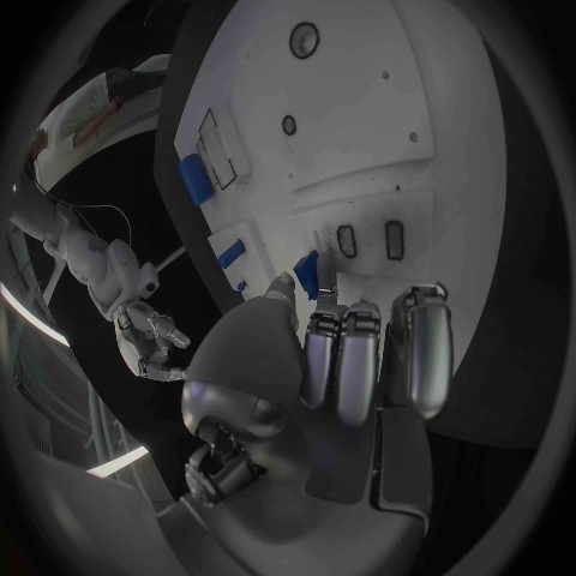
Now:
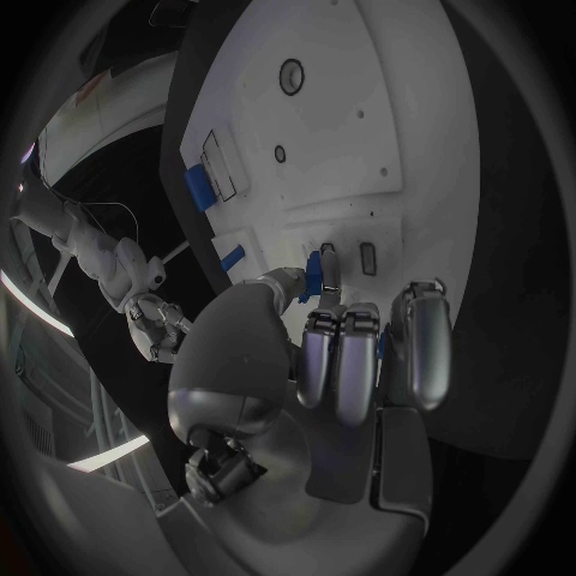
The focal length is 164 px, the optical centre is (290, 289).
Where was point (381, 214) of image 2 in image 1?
[408, 187]
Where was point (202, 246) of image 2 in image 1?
[201, 248]
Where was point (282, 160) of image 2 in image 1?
[292, 132]
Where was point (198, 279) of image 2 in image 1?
[195, 284]
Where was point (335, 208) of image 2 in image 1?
[354, 184]
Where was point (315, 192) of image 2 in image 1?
[331, 165]
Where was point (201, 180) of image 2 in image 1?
[196, 171]
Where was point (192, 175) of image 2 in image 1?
[187, 167]
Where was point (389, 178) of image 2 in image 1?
[419, 143]
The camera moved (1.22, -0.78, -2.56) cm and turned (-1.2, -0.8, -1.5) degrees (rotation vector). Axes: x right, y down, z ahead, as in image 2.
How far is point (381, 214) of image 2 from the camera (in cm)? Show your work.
In image 1: (408, 187)
Lens distortion: too large to triangulate
Estimated depth ≈ 10.5 cm
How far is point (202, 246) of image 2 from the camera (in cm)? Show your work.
In image 1: (201, 248)
Lens distortion: too large to triangulate
Estimated depth ≈ 49.2 cm
